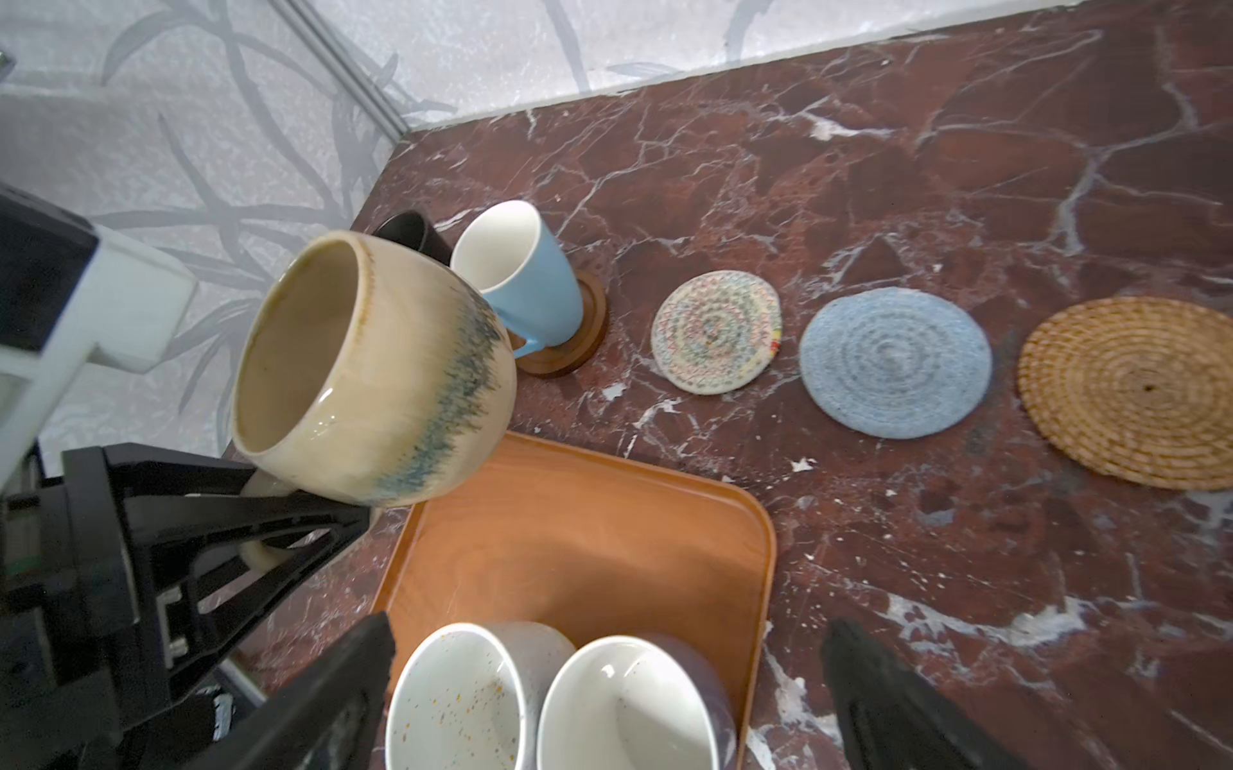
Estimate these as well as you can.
- To pick up the cream-yellow glazed mug at pixel x=374, y=380, how wide is it across? Measure in centimetres.
- 11.3 centimetres.
- Could you tell me the width of the rattan coaster at pixel x=717, y=327? Measure in centimetres.
- 10.3 centimetres.
- Is the grey woven round coaster at pixel x=896, y=359 farther from the camera than the rattan coaster at pixel x=717, y=327, or is it the other way around?
- The rattan coaster.
- How far does the camera sit from the cream-yellow glazed mug at pixel x=374, y=380? Measure in centimetres.
- 14.1 centimetres.
